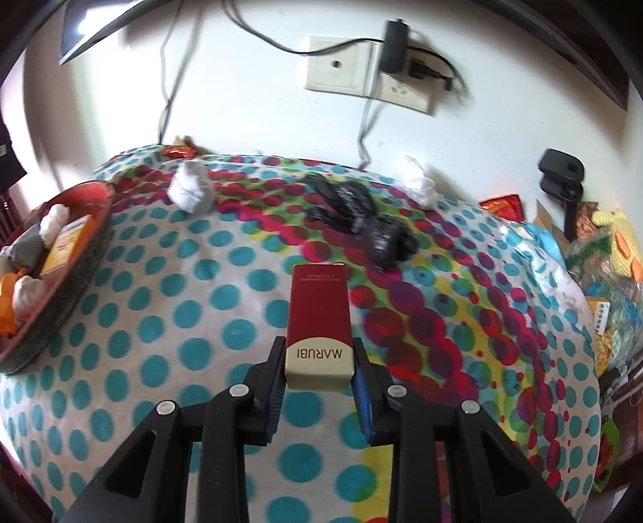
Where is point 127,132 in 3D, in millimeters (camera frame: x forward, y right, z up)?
(346, -411, 316)

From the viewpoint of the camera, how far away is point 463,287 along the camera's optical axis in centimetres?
20.7

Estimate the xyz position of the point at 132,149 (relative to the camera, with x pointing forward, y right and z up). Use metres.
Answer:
(0.344, -0.372, 0.261)

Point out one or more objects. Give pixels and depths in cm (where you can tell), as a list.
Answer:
- white socket plate [361, 76]: 23.7 cm
- black plug adapter [396, 46]
- crumpled black plastic bag [370, 221]: 21.1 cm
- balled white-grey sock [191, 191]: 21.6 cm
- polka-dot cloth [168, 322]: 16.1 cm
- white plastic wad [420, 183]: 27.6 cm

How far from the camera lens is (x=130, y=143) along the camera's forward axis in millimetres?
367

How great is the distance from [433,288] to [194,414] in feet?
0.67

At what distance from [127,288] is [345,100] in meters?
0.34

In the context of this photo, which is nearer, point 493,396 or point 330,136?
point 493,396

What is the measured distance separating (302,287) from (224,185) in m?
0.24

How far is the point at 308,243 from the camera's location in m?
0.23

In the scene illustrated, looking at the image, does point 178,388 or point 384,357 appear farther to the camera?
point 384,357

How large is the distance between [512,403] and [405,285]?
14.2cm

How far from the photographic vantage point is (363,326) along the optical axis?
17.5cm

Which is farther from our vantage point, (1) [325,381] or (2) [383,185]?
(2) [383,185]

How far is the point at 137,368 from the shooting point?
0.433 feet

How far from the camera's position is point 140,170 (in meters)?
0.31

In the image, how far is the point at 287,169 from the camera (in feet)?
1.08

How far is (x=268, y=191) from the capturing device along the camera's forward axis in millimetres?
286
